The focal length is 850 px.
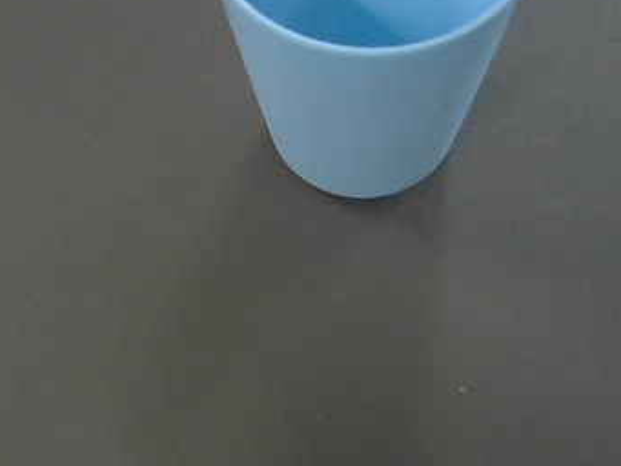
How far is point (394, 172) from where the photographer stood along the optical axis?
230 millimetres

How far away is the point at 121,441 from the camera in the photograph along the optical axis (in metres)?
0.22

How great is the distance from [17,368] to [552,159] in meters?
0.17

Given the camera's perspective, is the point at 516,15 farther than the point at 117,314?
Yes

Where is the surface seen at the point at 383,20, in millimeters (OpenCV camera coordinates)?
(22, -63, 253)

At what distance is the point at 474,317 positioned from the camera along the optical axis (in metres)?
0.23

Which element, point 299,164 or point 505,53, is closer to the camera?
point 299,164

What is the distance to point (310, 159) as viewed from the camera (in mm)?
230

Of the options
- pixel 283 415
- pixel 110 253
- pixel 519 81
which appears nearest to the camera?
pixel 283 415

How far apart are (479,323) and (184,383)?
8.2 cm

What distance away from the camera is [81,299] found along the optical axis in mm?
240

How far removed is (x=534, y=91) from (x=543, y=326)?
0.258ft

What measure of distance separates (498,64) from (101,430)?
163 mm

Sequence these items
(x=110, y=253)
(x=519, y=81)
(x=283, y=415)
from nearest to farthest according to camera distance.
(x=283, y=415) < (x=110, y=253) < (x=519, y=81)

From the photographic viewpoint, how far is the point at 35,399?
228 mm

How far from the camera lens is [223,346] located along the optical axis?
0.761ft

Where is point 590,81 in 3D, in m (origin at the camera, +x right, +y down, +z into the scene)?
(0.089, -0.048, 0.267)

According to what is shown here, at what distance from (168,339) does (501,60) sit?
0.14m

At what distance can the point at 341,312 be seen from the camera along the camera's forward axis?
0.23m

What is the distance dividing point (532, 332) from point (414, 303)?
3.3 centimetres

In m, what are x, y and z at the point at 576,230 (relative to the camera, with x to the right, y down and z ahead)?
(0.077, -0.001, 0.243)

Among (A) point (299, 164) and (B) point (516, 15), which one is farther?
(B) point (516, 15)

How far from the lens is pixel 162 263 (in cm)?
24.4
